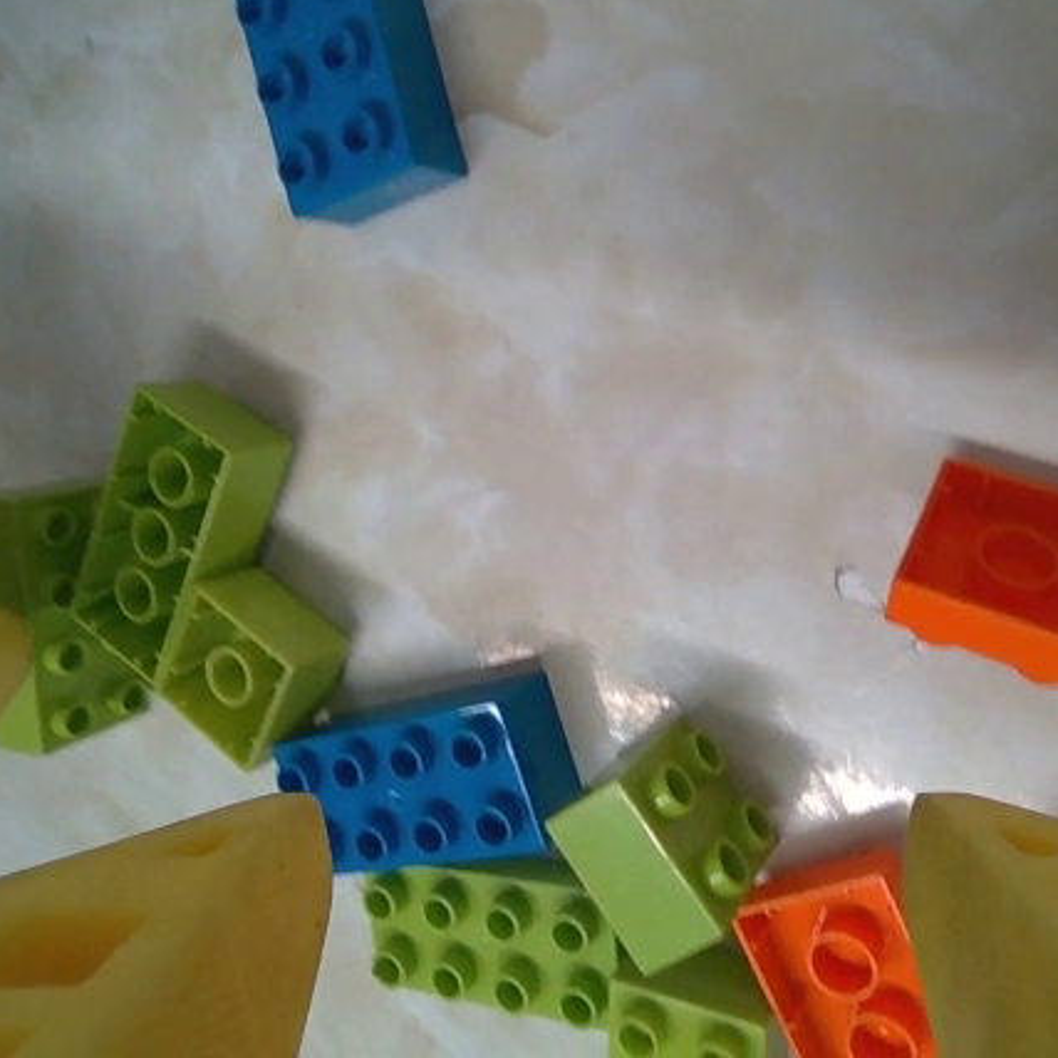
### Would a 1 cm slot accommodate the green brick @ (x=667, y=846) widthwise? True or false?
false

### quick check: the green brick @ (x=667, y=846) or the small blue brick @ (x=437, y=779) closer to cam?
the green brick

